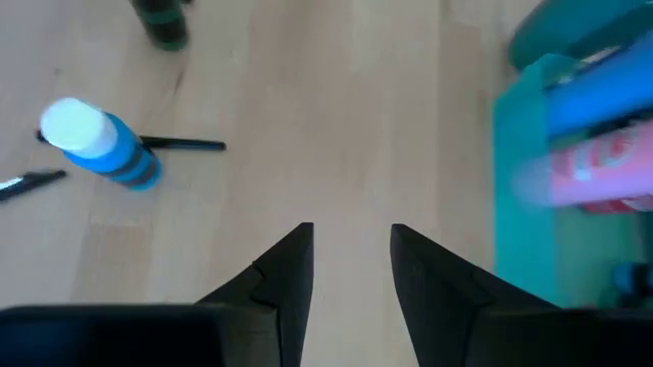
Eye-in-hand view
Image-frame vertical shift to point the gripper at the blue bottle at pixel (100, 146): Up
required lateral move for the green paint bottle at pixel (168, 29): Left
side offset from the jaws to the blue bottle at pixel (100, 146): Left by 13 centimetres
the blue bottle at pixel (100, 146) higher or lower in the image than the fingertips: Higher
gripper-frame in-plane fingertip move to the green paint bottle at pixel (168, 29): Left by 13 centimetres / up by 8 centimetres
